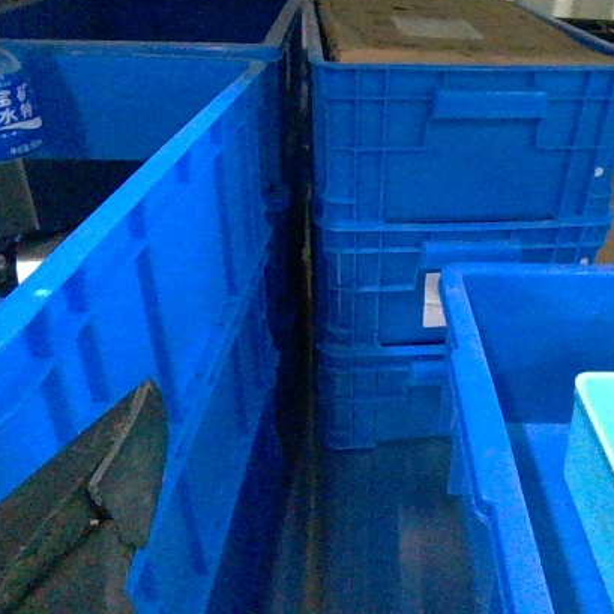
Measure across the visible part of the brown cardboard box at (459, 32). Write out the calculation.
True size ~ 28.5 cm
Opposite edges: (323, 25), (573, 39)
Size in the image = sqrt((573 - 323)**2 + (39 - 25)**2) = 250 px
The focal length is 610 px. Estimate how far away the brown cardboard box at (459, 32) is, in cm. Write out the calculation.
Depth = focal length * true size / size in the image = 610 * 28.5 / 250 = 69.5 cm
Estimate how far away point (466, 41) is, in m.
0.668
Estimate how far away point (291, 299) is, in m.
0.742
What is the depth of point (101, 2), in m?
0.879
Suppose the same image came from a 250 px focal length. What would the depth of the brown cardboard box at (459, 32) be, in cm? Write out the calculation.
Depth = focal length * true size / size in the image = 250 * 28.5 / 250 = 28.5 cm
